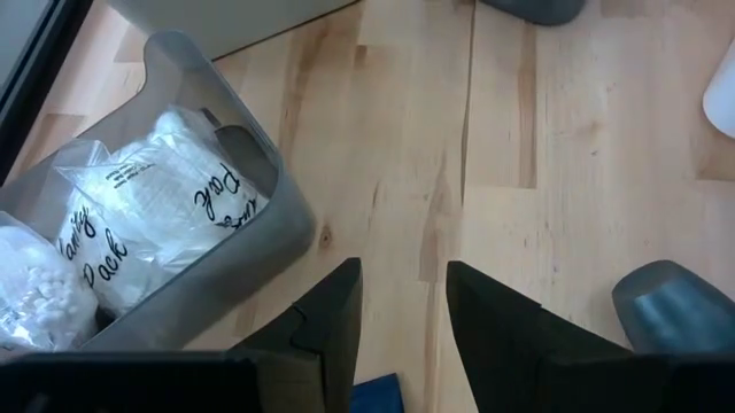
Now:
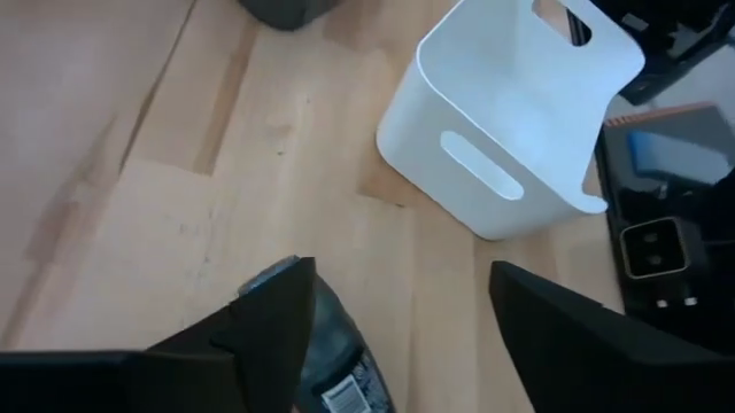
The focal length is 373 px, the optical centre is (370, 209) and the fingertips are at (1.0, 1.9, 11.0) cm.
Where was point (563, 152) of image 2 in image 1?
out of view
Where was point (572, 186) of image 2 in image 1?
out of view
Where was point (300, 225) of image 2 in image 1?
[637, 223]
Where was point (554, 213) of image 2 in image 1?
out of view
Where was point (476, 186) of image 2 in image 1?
out of view
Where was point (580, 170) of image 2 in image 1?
out of view
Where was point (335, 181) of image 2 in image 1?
[665, 170]
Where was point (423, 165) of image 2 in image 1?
out of view
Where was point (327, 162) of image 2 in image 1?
[650, 151]
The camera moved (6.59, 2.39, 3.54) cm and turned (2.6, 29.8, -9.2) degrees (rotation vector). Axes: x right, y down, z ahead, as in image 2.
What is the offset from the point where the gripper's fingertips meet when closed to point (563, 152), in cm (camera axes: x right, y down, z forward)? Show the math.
Same point in image 1: out of view, so can't triangulate
Depth ≈ 28.6 cm
Right of the camera ≈ 14.9 cm
Down from the camera ≈ -4.5 cm
Offset = (right, down, depth) - fingertips = (14.9, -4.5, 28.6) - (1.0, 1.9, 11.0) = (13.9, -6.4, 17.6) cm
If I closed now, would that point be between the fingertips? no
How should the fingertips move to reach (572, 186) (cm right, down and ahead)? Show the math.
Same point in image 1: out of view, so can't triangulate
Depth ≈ 24.0 cm
Right of the camera = (x - centre x) × depth / focal length = (572 - 370) × 24.0 / 373 = 13.0 cm
Down from the camera = (y - centre y) × depth / focal length = (186 - 209) × 24.0 / 373 = -1.5 cm
Offset = (right, down, depth) - fingertips = (13.0, -1.5, 24.0) - (1.0, 1.9, 11.0) = (12.0, -3.4, 13.0) cm
If I closed now, would that point be between the fingertips? no
